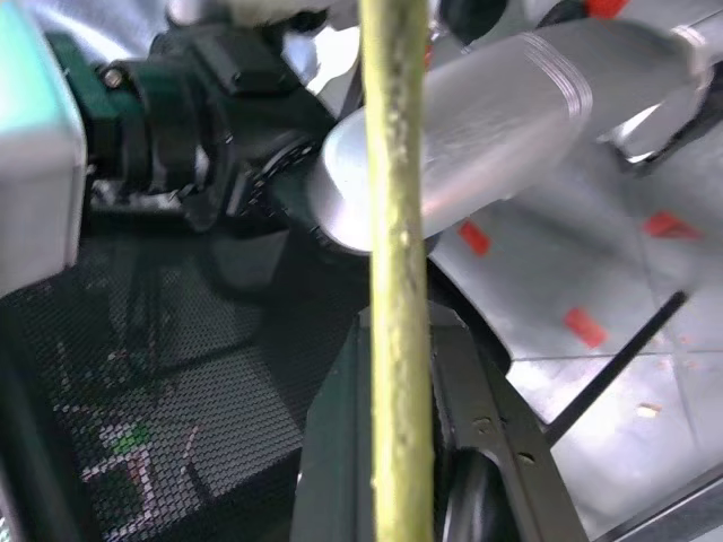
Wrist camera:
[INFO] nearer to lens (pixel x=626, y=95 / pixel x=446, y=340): Pixel x=446, y=340
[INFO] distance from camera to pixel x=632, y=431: 34 inches
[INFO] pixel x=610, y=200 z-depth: 30 inches
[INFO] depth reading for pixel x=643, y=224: 29 inches
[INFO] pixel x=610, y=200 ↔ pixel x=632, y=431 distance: 18 inches
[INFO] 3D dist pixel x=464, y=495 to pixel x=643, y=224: 33 inches
